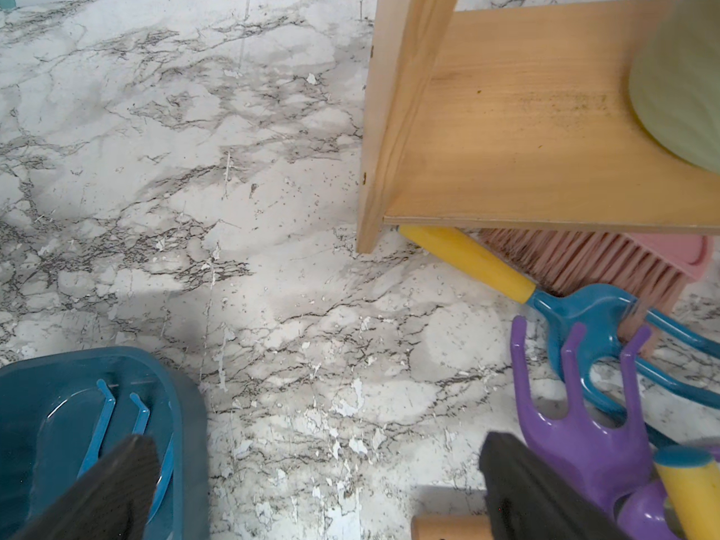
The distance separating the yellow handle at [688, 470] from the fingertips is 22 cm.
